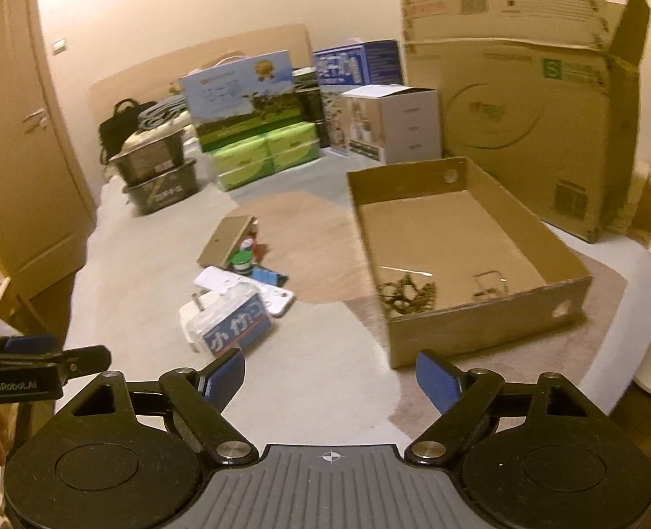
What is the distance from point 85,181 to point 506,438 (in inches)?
82.26

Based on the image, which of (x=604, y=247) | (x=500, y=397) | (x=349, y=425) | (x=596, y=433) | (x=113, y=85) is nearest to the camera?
(x=596, y=433)

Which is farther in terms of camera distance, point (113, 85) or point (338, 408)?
point (113, 85)

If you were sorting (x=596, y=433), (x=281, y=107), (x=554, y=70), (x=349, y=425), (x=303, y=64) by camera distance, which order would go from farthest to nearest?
1. (x=303, y=64)
2. (x=281, y=107)
3. (x=554, y=70)
4. (x=349, y=425)
5. (x=596, y=433)

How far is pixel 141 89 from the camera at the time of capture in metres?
1.403

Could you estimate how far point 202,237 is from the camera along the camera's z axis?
1.895ft

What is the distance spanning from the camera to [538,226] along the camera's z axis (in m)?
0.330

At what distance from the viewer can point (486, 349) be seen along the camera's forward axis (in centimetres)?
28.2

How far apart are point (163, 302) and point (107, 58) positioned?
1.736m

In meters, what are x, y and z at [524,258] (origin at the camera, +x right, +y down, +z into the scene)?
(0.257, -0.009, 0.374)

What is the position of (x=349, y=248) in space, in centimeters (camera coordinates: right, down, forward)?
(3.4, -2.2, 46.4)

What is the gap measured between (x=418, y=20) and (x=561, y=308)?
0.529 metres

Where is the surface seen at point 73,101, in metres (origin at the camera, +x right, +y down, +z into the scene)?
(-1.385, -0.909, 1.264)

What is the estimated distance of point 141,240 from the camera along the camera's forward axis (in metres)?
0.632

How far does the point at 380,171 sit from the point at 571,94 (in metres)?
0.326

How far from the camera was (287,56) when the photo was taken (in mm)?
707

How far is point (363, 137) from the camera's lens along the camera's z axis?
559mm

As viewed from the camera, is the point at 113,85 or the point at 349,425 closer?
the point at 349,425

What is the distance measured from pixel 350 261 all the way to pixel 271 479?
39.3 cm

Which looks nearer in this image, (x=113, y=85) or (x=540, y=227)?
(x=540, y=227)

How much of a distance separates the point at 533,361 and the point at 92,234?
981 mm

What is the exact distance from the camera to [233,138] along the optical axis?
0.754 metres

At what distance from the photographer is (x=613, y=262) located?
0.329 meters
